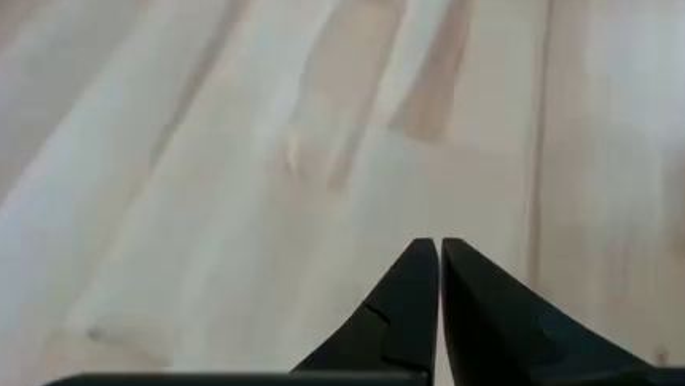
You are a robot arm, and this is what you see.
Where along the depth axis is the spot at 615,122, counting from the camera in centimetres? Format: JSON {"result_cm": 30.9}
Find which of the spot at 59,128 and the spot at 548,86 lies farther from the camera. Format: JSON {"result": "spot at 548,86"}
depth of the spot at 384,122
Use centimetres. Format: JSON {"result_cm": 27.9}
Has the spot at 349,106 got more than 60 centimeters of space between it and the camera? Format: JSON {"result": false}
Give the depth of the spot at 499,192 relative to the camera. Use centimetres. Format: JSON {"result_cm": 26.9}
Could you estimate how far the spot at 504,228 is from the camera in centimetres? Format: JSON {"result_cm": 25.8}
Measure the straight-line distance from the spot at 499,192 to the spot at 548,86. Use centimetres. Format: JSON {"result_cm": 9.3}
Between the spot at 349,106 and the spot at 59,128, what's the distance in centimetres? Format: JSON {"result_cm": 13.6}
